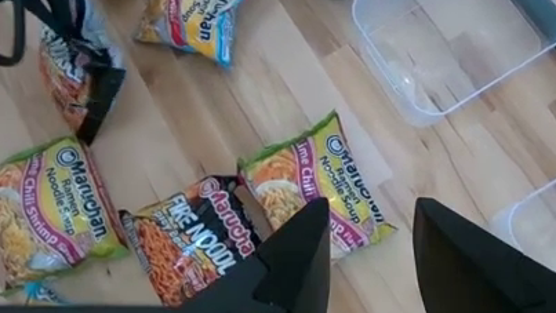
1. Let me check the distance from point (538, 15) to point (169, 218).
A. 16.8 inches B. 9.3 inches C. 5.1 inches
A.
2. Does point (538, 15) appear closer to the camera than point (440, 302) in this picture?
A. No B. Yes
A.
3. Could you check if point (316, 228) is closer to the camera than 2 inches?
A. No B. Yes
A.
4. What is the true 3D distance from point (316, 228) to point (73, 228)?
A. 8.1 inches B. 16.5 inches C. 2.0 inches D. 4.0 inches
B.
